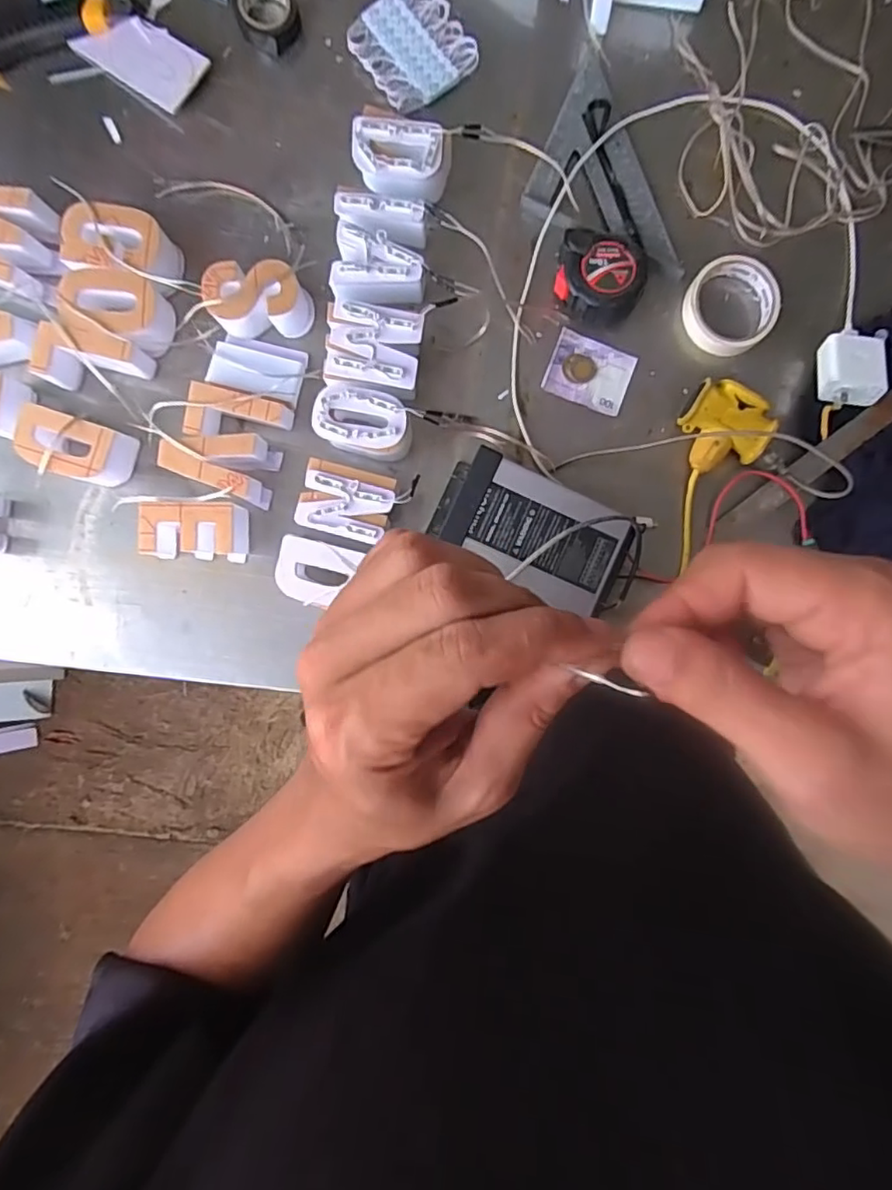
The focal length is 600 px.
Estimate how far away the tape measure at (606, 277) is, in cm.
58.1
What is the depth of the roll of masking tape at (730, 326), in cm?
60.0
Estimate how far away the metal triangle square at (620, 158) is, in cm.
60.3
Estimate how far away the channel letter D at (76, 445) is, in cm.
55.2
